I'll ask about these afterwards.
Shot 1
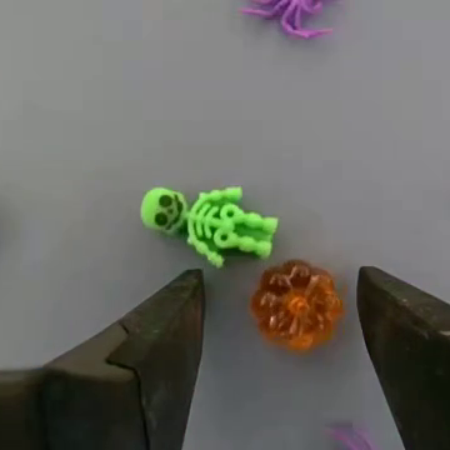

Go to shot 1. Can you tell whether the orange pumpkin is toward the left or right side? right
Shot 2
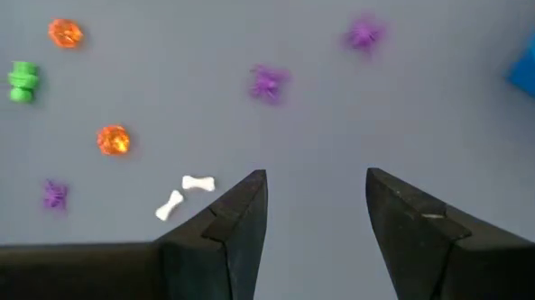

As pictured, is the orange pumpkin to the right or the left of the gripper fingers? left
